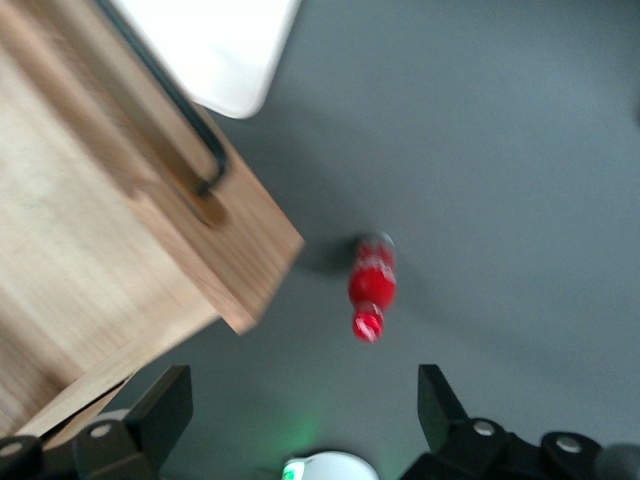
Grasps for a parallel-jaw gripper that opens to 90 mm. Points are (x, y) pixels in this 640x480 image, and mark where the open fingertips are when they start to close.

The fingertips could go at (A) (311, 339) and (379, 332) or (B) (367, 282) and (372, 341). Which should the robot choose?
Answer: B

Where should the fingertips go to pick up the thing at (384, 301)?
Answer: [[337, 295], [404, 319]]

